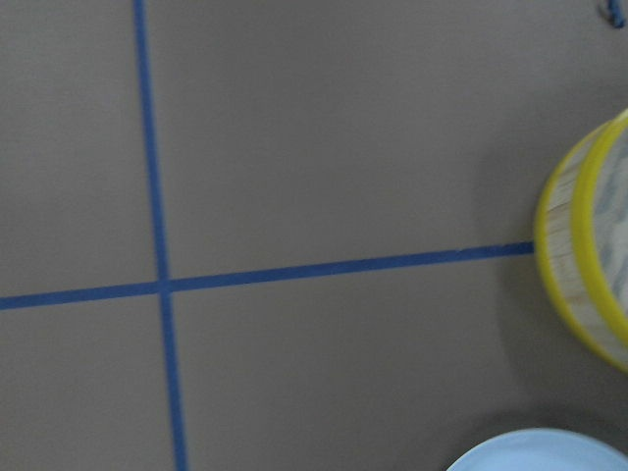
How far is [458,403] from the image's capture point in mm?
341

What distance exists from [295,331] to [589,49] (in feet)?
1.10

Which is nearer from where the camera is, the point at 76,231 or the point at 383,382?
the point at 383,382

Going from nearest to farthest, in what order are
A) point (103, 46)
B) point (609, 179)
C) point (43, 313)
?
point (609, 179), point (43, 313), point (103, 46)

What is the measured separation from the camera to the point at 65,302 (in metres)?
0.36

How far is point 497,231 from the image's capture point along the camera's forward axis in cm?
35.8

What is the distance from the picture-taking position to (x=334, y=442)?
0.34 meters

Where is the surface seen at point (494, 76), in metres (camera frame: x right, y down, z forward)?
(0.149, -0.134, 0.376)

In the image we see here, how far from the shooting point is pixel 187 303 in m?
0.36

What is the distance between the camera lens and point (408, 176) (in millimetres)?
367

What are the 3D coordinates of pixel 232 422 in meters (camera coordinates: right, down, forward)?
(-0.062, 0.140, 0.345)

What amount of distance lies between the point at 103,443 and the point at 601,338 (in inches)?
14.26

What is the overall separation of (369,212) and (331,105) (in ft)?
0.31

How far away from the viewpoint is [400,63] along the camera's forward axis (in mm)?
381

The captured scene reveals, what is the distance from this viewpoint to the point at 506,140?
1.206 ft

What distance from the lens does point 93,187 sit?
0.37m

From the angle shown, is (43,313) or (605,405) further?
(43,313)

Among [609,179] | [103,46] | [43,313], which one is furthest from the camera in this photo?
[103,46]

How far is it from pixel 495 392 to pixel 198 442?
0.23 metres

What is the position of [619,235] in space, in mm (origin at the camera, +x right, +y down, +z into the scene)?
(219, -2, 325)

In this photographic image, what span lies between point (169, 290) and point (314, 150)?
6.37 inches

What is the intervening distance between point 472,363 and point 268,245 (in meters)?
0.18

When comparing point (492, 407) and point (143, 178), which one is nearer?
point (492, 407)
